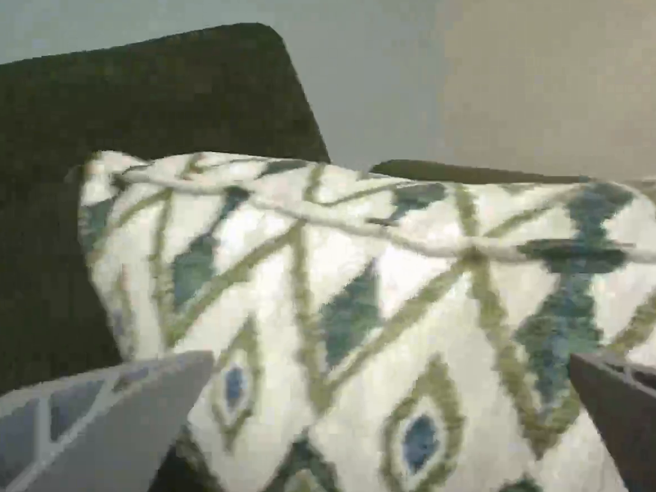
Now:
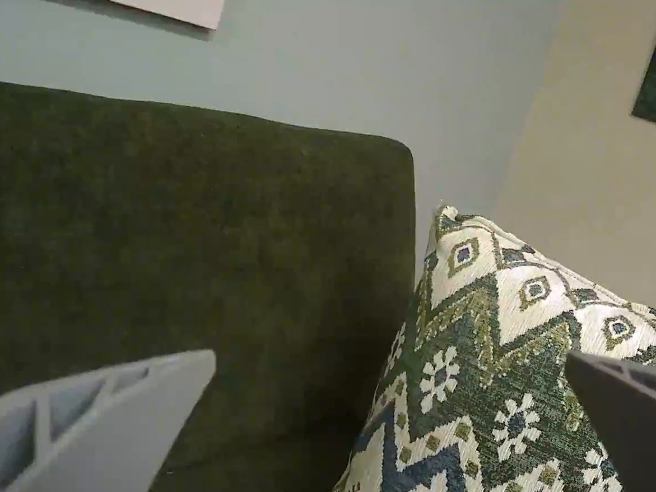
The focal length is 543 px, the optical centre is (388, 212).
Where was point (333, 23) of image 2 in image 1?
out of view
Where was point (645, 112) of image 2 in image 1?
out of view
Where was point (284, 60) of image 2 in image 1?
out of view
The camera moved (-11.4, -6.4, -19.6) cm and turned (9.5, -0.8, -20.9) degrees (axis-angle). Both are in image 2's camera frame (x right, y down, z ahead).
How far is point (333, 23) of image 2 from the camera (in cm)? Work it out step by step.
In image 1: out of view, so can't triangulate
Depth by eye ≈ 114.6 cm
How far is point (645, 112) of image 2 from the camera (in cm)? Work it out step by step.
In image 1: out of view, so can't triangulate
Depth by eye ≈ 159.5 cm
